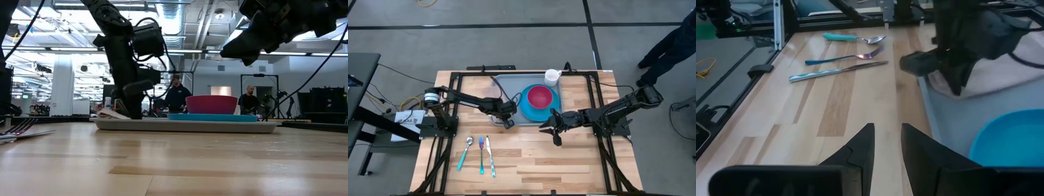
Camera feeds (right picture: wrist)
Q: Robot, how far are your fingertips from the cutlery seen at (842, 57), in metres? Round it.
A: about 0.37 metres
